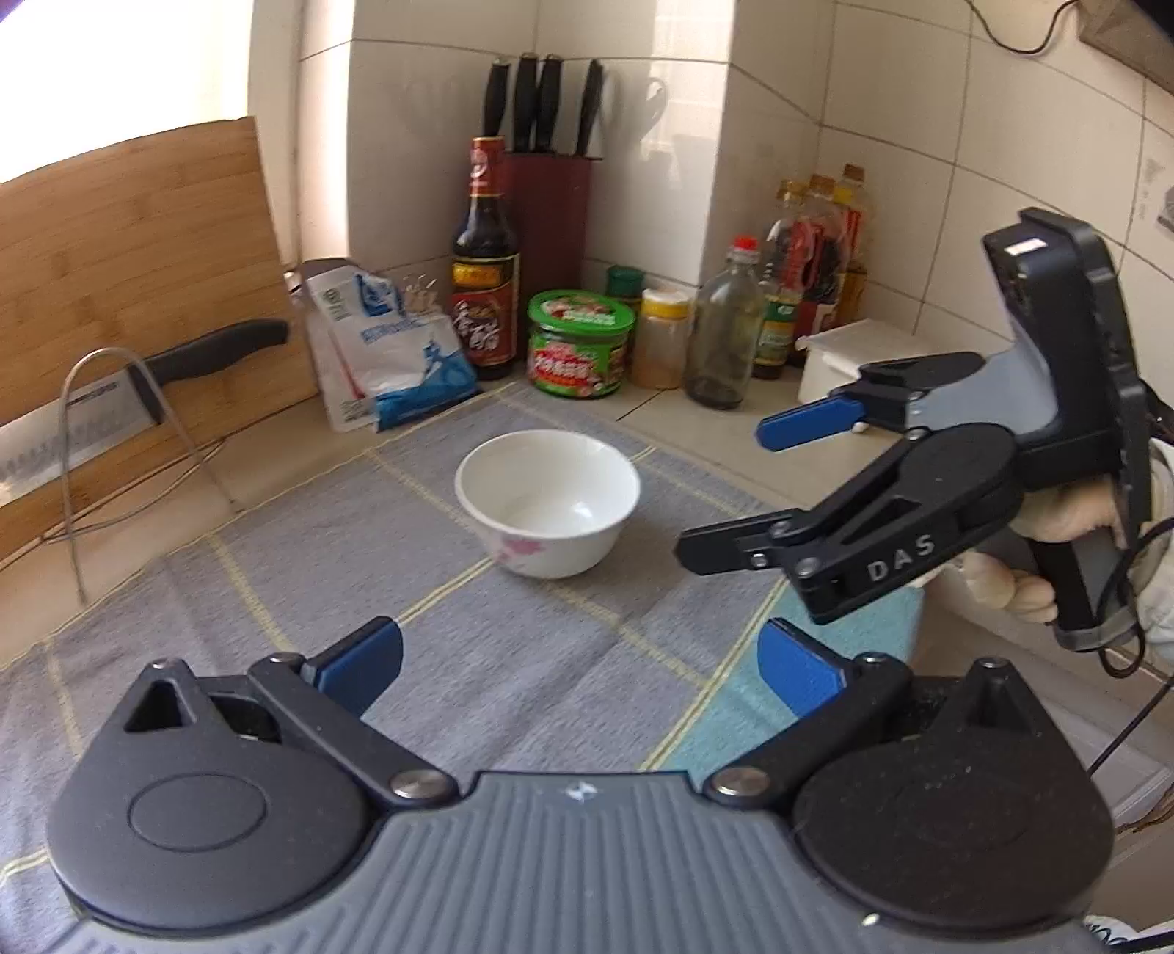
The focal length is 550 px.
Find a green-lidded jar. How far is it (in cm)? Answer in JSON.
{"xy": [580, 332], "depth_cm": 49.2}
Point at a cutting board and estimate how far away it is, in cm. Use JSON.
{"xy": [144, 243], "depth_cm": 26.9}
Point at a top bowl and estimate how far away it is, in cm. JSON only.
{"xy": [548, 501], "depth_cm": 37.7}
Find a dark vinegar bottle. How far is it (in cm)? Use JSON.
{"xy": [483, 246], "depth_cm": 48.0}
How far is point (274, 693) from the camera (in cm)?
7.9
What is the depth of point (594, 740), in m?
0.25
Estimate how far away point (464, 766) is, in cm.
22.9
